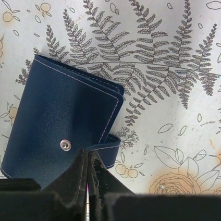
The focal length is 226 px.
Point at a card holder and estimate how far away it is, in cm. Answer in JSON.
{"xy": [59, 128], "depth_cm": 16.8}
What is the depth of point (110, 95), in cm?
15.4
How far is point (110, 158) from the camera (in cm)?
17.4
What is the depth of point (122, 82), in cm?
17.7
